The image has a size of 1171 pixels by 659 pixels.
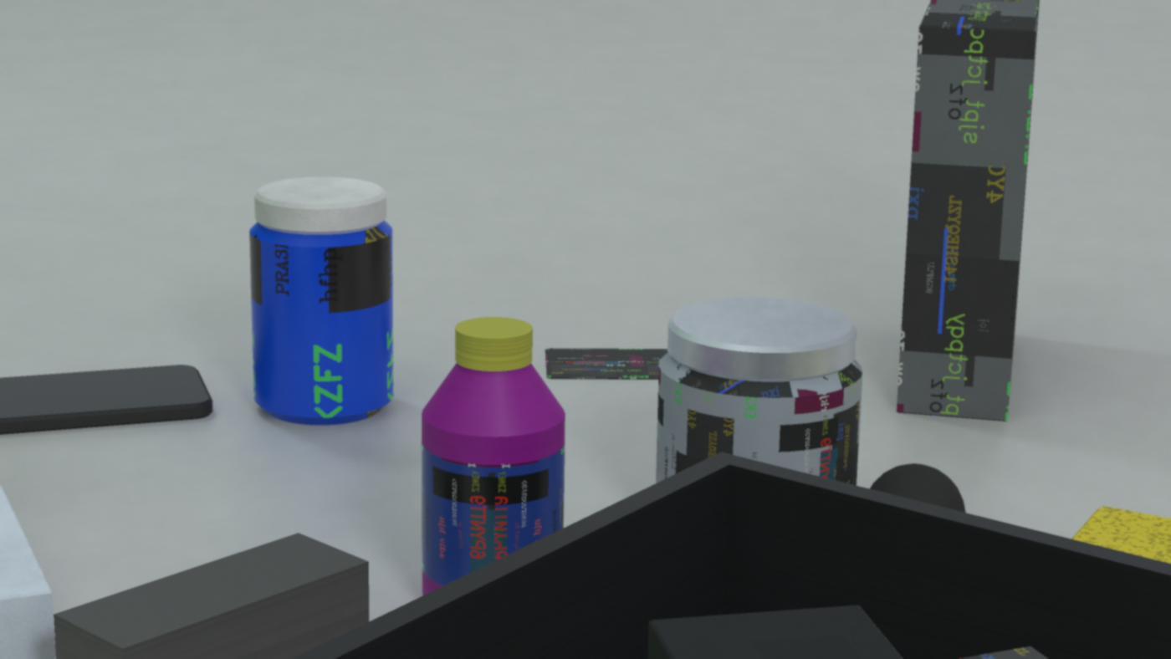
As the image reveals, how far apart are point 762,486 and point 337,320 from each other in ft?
1.051

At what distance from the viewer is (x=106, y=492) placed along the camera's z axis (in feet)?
3.295

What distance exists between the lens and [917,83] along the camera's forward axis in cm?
108.5

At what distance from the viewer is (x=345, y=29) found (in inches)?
91.21

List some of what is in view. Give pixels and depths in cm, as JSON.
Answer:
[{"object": "box", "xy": [966, 206], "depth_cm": 109.7}, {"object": "bottle", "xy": [489, 453], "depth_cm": 84.8}]

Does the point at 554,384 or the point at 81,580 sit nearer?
the point at 81,580

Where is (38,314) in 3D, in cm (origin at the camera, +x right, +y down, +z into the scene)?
(-31.4, -0.9, 128.0)

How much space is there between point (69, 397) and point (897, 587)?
48.3 centimetres

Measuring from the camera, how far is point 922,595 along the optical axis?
795 millimetres

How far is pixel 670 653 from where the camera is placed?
65.1cm

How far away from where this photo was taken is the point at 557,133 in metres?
1.811

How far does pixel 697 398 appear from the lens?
916 mm

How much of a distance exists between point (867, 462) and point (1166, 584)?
0.329m

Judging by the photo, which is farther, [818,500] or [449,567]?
[449,567]

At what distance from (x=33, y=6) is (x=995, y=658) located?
195.8 cm

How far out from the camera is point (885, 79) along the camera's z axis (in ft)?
6.839

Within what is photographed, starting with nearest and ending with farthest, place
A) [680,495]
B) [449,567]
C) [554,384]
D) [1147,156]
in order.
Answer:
[680,495], [449,567], [554,384], [1147,156]

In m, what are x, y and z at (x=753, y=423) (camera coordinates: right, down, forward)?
(0.068, 0.038, 0.908)
